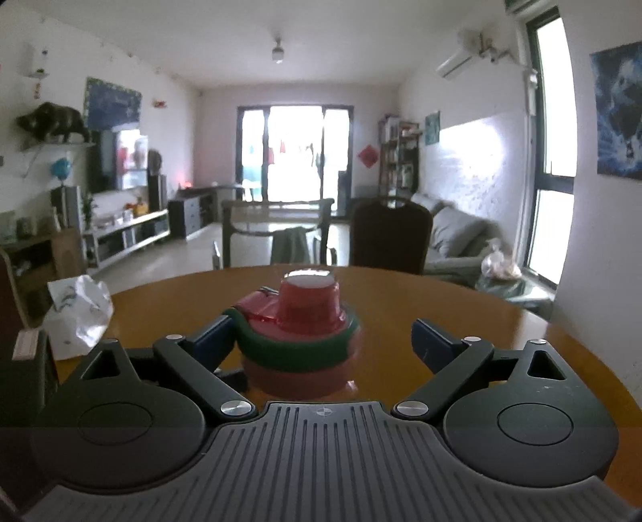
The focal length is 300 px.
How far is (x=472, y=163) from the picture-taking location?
2557 mm

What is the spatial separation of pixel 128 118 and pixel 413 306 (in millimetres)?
4459

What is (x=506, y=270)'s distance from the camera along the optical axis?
173.4 centimetres

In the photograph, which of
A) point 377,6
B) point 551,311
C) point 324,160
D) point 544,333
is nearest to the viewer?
point 544,333

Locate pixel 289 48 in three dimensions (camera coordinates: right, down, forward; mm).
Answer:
(-533, -2925, 3419)

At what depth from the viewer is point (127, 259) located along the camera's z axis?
3.248m

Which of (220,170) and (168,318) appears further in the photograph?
(220,170)

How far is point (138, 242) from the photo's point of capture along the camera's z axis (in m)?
3.377

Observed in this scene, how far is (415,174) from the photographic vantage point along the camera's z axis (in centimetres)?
424.6

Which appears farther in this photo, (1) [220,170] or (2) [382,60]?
(1) [220,170]

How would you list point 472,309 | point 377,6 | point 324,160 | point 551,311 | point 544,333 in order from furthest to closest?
point 324,160 → point 377,6 → point 551,311 → point 472,309 → point 544,333

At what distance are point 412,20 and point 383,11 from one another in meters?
0.349

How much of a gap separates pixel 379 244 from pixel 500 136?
1.523 meters

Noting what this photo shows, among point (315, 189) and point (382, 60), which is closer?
point (382, 60)

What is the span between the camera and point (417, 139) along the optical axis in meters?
4.076

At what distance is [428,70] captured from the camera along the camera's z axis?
130.18 inches

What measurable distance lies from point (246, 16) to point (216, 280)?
3.338 meters

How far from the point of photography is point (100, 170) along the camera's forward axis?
9.207 ft

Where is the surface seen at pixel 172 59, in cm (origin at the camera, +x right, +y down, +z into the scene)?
(-234.9, -300.2, 332.1)

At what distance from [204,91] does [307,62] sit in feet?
7.980

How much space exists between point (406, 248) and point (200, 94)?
5656mm

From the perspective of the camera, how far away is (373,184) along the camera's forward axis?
5.434 metres

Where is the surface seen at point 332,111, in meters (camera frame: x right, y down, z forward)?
(0.091, -2.723, 5.102)
